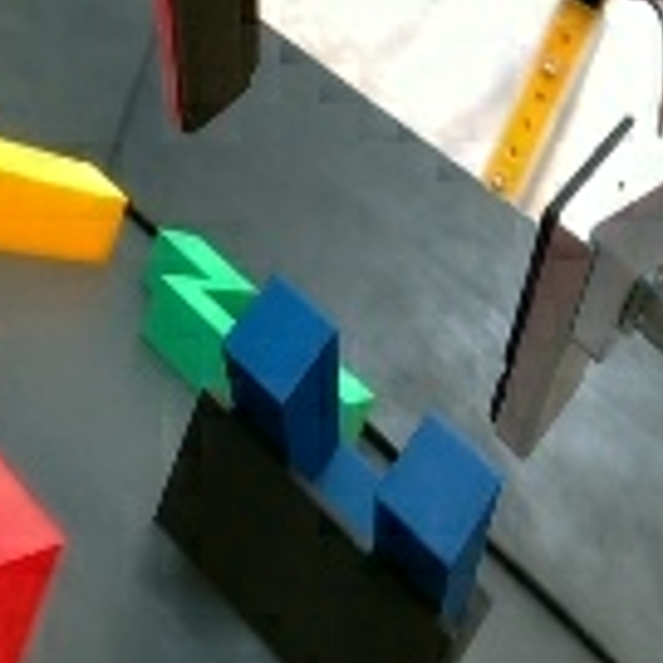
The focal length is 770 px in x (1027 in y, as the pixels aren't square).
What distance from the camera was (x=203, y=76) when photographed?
0.155 metres

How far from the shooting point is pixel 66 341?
1.268 ft

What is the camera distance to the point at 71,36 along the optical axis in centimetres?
59.7

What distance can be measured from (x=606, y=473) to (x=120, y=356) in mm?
315

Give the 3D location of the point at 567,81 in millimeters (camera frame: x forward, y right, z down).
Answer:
(648, 194, -154)

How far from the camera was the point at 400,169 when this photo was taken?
24.52 inches

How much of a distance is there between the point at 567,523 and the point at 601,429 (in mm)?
61

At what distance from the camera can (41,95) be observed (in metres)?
0.561

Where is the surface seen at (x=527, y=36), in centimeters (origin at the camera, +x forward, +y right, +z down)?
(69.0, 17.2, -19.3)

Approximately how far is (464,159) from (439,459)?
488 millimetres

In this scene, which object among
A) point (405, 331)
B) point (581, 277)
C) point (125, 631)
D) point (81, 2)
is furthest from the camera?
point (81, 2)

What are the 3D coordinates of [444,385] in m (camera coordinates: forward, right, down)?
(0.537, 0.078, 0.029)

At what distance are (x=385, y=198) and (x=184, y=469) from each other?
0.343 meters

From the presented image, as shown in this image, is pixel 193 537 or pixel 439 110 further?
pixel 439 110

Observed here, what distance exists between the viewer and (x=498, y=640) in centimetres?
40.2

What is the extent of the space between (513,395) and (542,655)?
33.4 cm

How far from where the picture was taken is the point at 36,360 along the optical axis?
0.357 metres

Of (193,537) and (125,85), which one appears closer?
(193,537)

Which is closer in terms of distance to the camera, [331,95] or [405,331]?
[405,331]

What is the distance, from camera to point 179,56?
150 millimetres

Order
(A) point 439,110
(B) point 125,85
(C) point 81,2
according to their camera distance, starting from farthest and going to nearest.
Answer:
1. (A) point 439,110
2. (B) point 125,85
3. (C) point 81,2

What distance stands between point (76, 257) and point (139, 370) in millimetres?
102

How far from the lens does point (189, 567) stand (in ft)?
0.984
